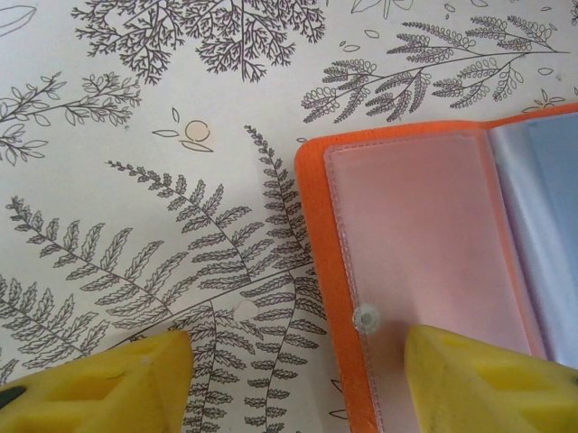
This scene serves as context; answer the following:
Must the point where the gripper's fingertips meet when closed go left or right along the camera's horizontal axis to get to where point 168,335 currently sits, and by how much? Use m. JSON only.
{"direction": "left", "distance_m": 0.032}

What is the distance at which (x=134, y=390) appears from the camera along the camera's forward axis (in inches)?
2.51

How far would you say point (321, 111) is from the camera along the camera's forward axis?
0.390ft

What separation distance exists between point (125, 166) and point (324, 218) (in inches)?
2.46

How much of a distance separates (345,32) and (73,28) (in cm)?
9.0

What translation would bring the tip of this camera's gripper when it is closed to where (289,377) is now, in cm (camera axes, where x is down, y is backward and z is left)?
(1.4, -1.1, 0.3)

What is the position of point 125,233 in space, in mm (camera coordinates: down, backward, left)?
(5, -104, 50)

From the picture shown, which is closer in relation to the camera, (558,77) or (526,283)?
(526,283)

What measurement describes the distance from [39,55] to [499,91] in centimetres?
15.8

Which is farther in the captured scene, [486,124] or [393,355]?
[486,124]

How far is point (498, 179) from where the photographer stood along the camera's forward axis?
0.387ft

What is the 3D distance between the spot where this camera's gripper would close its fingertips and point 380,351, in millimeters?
24

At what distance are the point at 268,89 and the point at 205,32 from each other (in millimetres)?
29

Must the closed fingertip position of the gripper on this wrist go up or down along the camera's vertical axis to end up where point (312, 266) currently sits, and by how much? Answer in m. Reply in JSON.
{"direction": "up", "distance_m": 0.019}

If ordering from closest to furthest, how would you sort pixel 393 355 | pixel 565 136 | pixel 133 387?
1. pixel 133 387
2. pixel 393 355
3. pixel 565 136

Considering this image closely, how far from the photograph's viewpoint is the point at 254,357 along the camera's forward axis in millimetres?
104

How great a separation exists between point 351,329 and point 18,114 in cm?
11.7

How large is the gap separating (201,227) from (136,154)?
0.030 meters

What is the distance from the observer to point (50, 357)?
0.096m

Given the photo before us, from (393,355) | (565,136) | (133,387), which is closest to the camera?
(133,387)

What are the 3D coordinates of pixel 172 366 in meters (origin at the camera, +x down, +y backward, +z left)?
(0.035, -0.082, 0.028)

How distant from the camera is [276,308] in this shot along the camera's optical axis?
10.7cm

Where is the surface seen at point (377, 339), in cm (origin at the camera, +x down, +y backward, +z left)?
(3.4, -9.8, -2.4)

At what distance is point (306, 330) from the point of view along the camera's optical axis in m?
0.108

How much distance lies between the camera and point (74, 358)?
9.7cm

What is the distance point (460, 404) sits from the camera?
0.212 ft

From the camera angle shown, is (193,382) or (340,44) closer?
(193,382)
